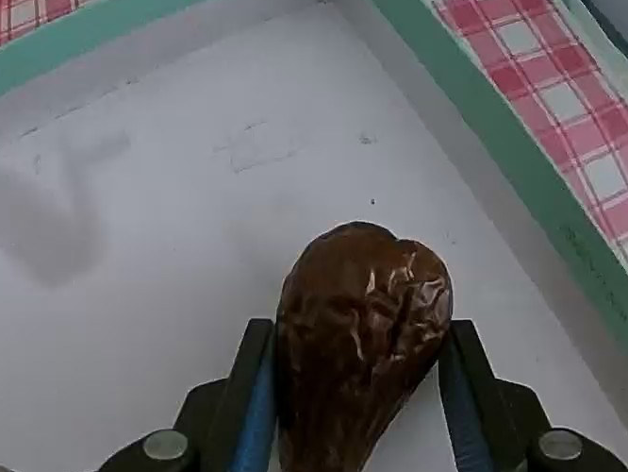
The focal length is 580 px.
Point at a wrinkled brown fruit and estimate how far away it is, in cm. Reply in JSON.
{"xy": [358, 353], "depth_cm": 10.1}
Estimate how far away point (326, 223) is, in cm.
14.3
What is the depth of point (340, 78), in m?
0.161
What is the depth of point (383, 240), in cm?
11.1
